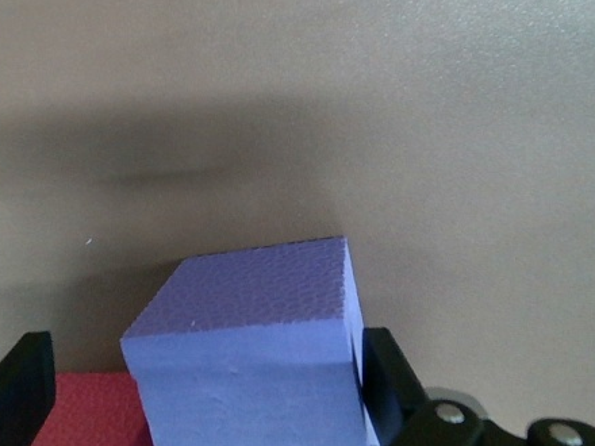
Operator: For the tool to point directly at the red cube @ (84, 423), does it move up or down in the camera picture?
[A] down
[B] up
Robot: [A] down
Operator: Is the purple cube @ (253, 362) right of the gripper or left of it?
[A] right
[B] left
Robot: [A] right
Operator: Along the gripper's axis, how far is the red cube @ (84, 423) ahead of the jaws, in inches?
Robot: 0.4 inches.
Operator: Which way, and how far, should the hand shift sideways to be centered on the red cube @ (84, 423)?
[A] left: 1.7 inches
[B] right: 1.7 inches
Robot: [A] left: 1.7 inches
Operator: So how far away from us is the purple cube @ (253, 362) in this picture?
[A] 9.8 inches
[B] 18.3 inches
[C] 5.2 inches
Robot: [C] 5.2 inches
